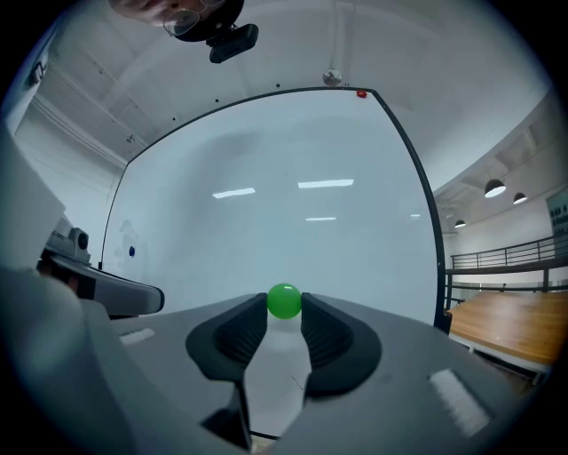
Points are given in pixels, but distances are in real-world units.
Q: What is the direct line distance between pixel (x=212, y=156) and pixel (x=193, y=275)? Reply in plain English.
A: My estimate is 248 millimeters.
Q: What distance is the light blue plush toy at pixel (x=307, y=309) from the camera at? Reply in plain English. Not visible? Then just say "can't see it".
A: can't see it
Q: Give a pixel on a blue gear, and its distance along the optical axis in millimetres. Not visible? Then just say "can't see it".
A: can't see it
